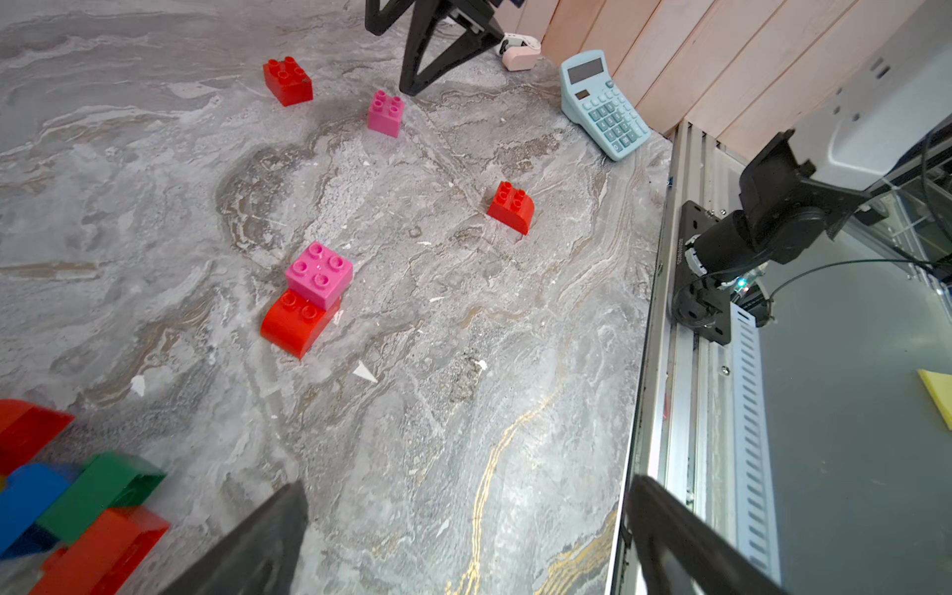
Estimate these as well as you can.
<question>Toward the pink brick seen at (319, 275), does the lego seen at (285, 79) need to move up or down in the image?</question>
<answer>down</answer>
<question>Which way do you shift the gripper sideways to widen the gap between it and the lego seen at (285, 79)?</question>
<answer>right</answer>
<question>In the camera image, which side of the hand is the pink brick seen at (319, 275) on: right or left?</question>
<answer>left</answer>
